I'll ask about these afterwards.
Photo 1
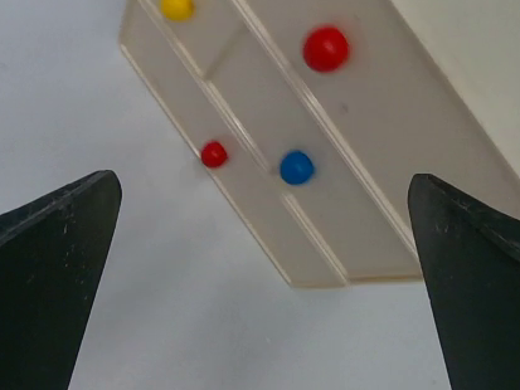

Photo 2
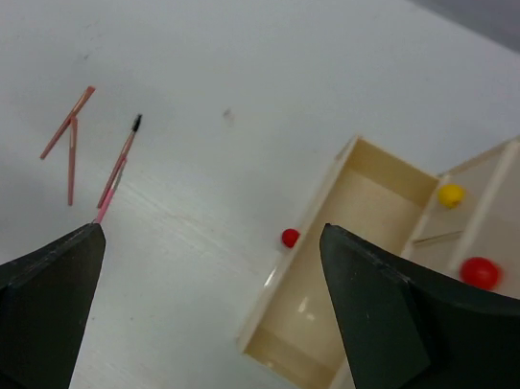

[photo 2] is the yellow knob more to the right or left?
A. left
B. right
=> B
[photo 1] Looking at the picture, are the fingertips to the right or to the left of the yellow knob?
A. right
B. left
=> A
